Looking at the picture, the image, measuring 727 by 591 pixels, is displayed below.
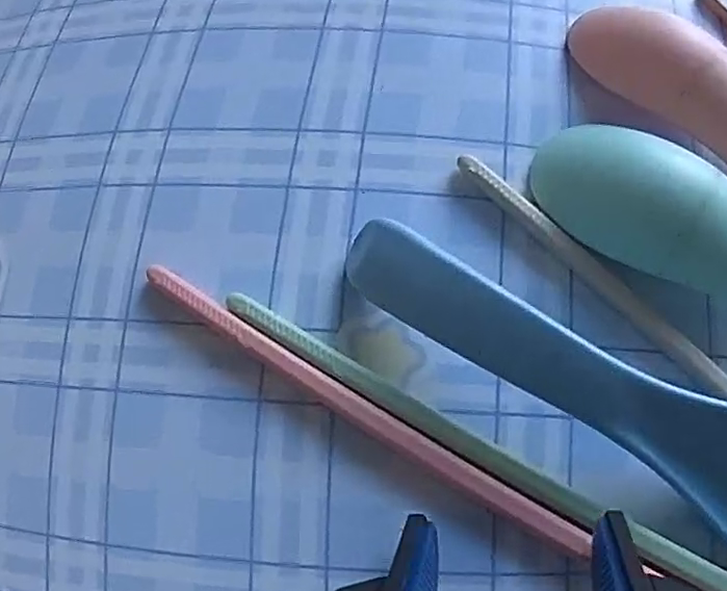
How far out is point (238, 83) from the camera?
0.538 ft

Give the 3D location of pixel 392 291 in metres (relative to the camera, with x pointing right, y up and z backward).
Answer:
(0.006, 0.001, -0.129)

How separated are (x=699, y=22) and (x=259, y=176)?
13.9 cm

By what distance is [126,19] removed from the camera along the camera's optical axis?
6.89 inches

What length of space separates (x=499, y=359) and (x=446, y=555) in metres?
0.043

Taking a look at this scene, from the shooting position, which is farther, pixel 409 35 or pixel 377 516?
pixel 409 35

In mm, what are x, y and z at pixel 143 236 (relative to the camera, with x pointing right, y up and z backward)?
(-55, 15, -151)

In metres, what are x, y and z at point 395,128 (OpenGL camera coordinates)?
(0.007, 0.042, -0.157)

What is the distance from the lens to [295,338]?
136mm

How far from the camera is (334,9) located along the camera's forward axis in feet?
0.560

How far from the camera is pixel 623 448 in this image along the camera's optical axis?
129 mm

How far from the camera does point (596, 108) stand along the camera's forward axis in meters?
0.157

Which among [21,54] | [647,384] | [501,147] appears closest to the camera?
[647,384]

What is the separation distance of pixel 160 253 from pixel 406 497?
81mm

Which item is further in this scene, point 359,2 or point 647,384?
point 359,2

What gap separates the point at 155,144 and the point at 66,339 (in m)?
0.053

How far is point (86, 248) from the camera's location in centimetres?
15.1

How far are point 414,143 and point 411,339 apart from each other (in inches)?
1.96

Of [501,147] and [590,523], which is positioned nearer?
[590,523]

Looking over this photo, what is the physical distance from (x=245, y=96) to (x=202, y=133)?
0.049 feet

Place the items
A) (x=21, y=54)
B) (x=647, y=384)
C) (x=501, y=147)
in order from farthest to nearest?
1. (x=21, y=54)
2. (x=501, y=147)
3. (x=647, y=384)

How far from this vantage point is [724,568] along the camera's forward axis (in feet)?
0.387

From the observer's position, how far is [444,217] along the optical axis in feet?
0.488
